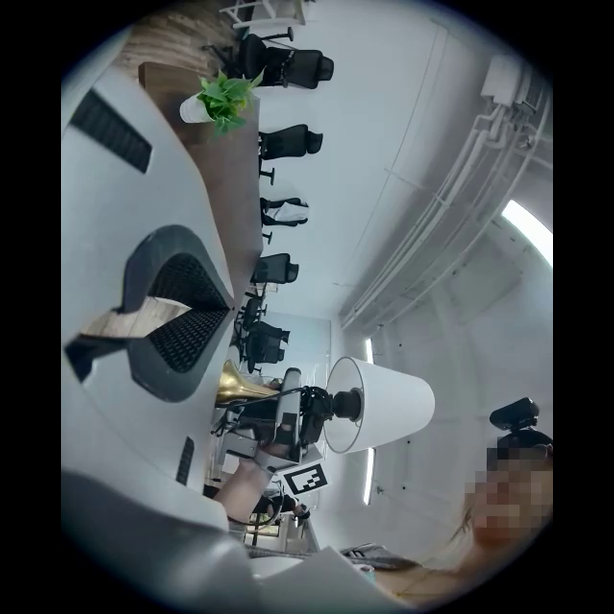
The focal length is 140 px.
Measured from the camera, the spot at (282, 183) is 1.68 m away.
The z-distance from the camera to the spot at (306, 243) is 2.52 m.
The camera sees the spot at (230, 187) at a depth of 0.54 m.
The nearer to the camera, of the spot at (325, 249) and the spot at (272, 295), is the spot at (325, 249).
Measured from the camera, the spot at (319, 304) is 4.16 m away.
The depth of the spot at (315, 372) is 3.57 m.
